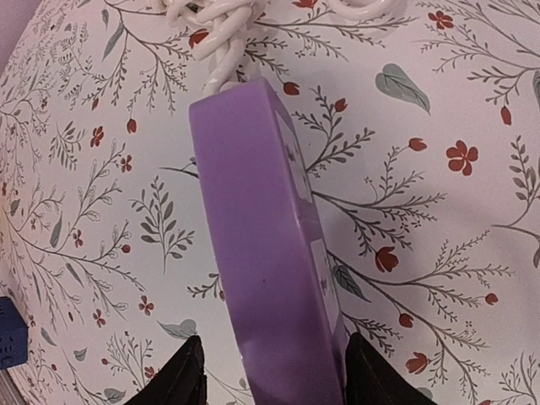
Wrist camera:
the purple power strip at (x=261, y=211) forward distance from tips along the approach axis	0.021 m
